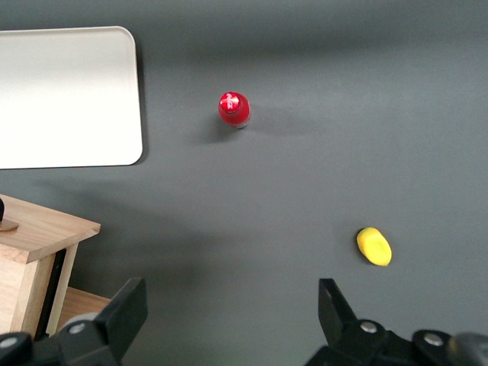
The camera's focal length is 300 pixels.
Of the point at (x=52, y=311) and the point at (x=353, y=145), the point at (x=52, y=311) is higher.
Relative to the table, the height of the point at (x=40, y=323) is 24.2 cm.
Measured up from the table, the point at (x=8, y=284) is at 21.4 cm.
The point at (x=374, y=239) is 4.3 cm above the table.
